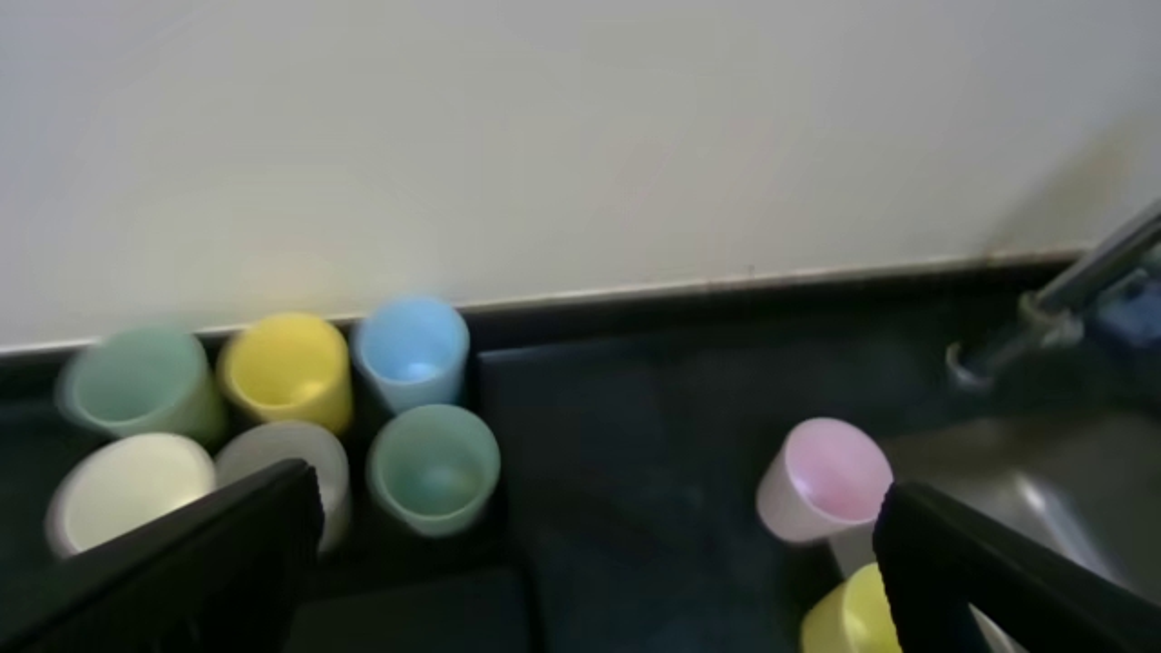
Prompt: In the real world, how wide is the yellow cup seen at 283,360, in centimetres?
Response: 8.4 centimetres.

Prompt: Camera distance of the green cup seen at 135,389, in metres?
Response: 0.402 metres.

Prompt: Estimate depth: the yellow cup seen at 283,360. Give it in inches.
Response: 16.8 inches.

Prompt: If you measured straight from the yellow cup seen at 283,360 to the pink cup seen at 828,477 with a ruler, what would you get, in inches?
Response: 16.2 inches.

